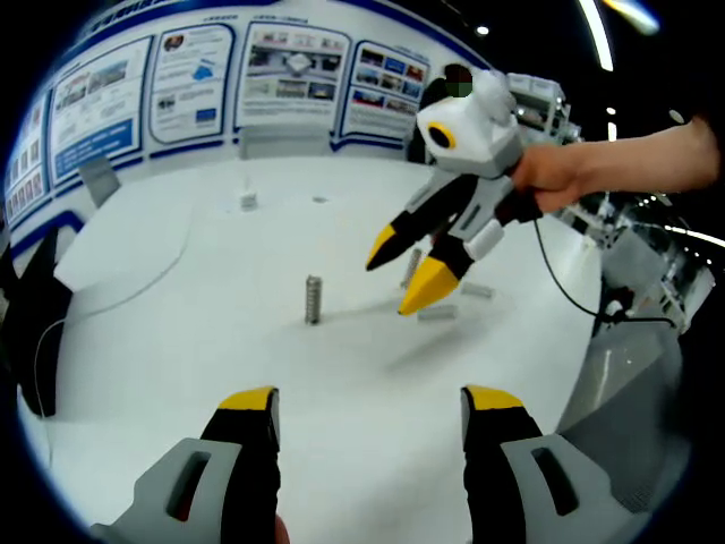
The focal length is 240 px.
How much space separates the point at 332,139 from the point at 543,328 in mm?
2336

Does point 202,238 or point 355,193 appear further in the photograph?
point 355,193

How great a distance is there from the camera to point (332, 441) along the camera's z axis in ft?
0.501

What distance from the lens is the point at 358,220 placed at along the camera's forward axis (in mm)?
473

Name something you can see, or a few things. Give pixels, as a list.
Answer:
- bare pin (410, 269)

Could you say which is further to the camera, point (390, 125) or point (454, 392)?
point (390, 125)

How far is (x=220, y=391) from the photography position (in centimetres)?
16.2

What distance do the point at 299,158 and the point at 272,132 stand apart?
179mm

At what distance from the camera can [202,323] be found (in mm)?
211

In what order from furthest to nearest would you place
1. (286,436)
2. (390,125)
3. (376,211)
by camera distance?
(390,125) → (376,211) → (286,436)

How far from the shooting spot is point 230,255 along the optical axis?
312 mm

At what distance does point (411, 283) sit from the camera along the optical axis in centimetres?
17.9

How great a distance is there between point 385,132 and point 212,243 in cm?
252.2

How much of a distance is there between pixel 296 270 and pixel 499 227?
251mm

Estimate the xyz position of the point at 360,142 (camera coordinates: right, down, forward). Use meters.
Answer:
(-0.061, -1.406, 2.223)

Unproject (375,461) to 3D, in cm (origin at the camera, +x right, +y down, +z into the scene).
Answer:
(0.7, 14.0, 14.4)

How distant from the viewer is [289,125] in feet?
2.842

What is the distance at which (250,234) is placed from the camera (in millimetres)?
367
